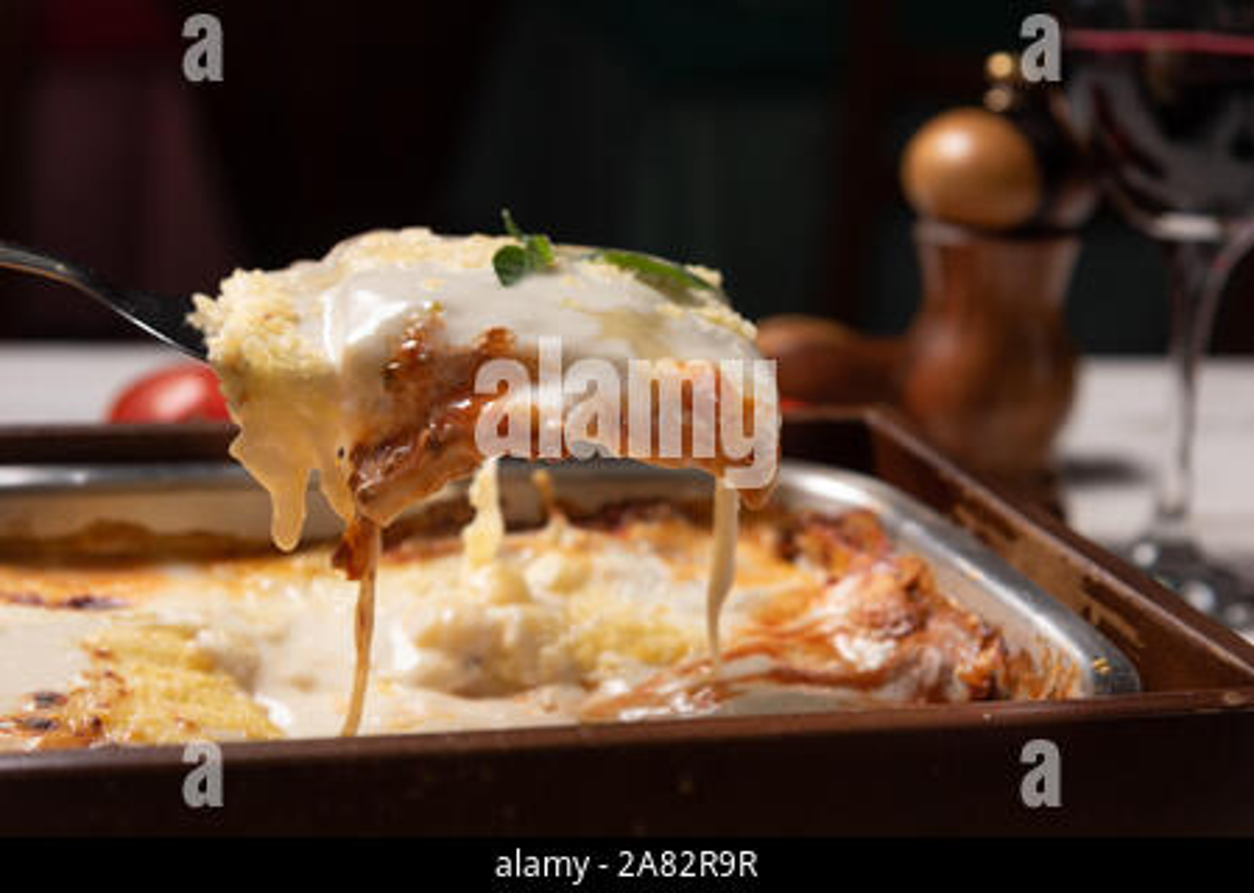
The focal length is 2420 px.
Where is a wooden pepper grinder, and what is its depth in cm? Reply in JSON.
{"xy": [973, 288], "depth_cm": 71.8}
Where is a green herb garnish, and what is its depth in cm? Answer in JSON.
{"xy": [657, 274], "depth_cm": 53.1}
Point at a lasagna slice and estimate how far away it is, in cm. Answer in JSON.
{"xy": [484, 378], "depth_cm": 49.3}
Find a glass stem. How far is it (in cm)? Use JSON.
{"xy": [1185, 366], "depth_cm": 64.7}
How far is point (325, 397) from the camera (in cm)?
49.5
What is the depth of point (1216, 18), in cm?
60.0
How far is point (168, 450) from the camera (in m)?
0.61
